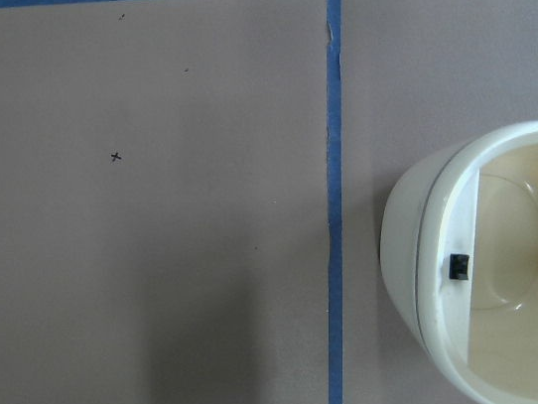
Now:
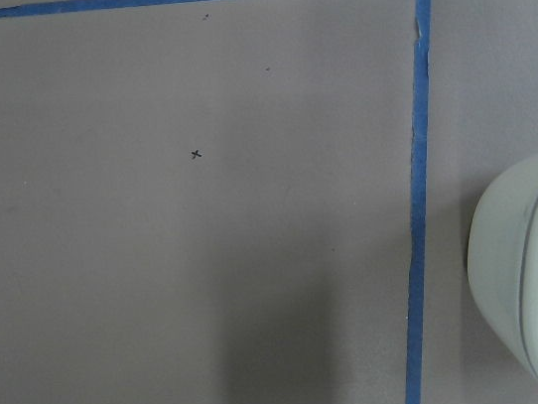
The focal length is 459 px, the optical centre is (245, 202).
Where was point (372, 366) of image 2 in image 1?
[296, 360]
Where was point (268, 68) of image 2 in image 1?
[187, 70]
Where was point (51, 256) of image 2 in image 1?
out of view
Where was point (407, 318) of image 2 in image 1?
[328, 311]
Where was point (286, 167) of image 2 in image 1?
[207, 167]
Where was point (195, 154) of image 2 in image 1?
[114, 156]
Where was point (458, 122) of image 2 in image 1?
[368, 122]
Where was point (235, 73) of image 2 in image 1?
[154, 74]
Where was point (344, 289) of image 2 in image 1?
[268, 286]
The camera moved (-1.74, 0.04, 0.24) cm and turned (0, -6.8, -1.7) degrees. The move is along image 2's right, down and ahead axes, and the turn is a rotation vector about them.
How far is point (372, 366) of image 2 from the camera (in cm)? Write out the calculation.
In image 1: (296, 360)
Lens distortion: small
Without the rotation = (296, 360) rotated by (0, 6.8, 1.7) degrees = (347, 365)
Parallax in x = 347 − 372 = -25 px
Pixels from centre = 347 − 245 = 102 px
Depth = (focal length × move right − pixels from centre × move ahead) ÷ parallax = (459 × (-1.74) − 102 × 0.24) ÷ (-25) = (-798.66 − 24.48) ÷ (-25) = -823.14 ÷ (-25) = 32.9 cm
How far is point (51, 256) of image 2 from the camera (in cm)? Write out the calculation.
In image 1: out of view, so can't triangulate
Depth by eye ≈ 39.3 cm
